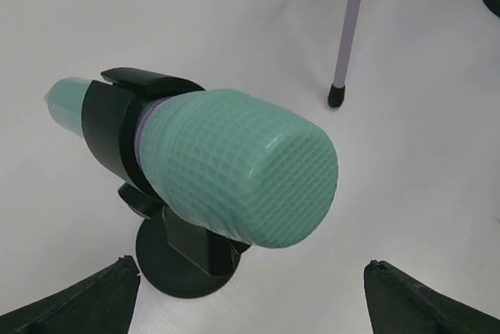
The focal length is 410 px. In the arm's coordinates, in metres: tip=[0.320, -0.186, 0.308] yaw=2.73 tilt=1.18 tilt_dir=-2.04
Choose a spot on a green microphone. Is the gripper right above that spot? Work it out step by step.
Green microphone: pixel (228, 172)
Spot straight below the gripper: (251, 270)
Offset right in the picture: about -0.011 m
Offset up in the picture: about 0.017 m
Picture right, in the arm's axes = (cos(yaw), sin(yaw)) = (cos(2.73), sin(2.73)) = (-0.916, 0.400)
Picture up, in the arm's axes = (-sin(yaw), cos(yaw)) = (-0.400, -0.916)
Move = offset right * picture right + offset up * picture up = -0.011 * (-0.916, 0.400) + 0.017 * (-0.400, -0.916) = (0.003, -0.020) m
New position = tip + move = (0.320, -0.186) + (0.003, -0.020) = (0.323, -0.206) m
Length of the move = sqrt(0.003^2 + (-0.020)^2) = 0.02022 m
Lined up (within 0.02 m)? 0.02022 >= 0.02, so no
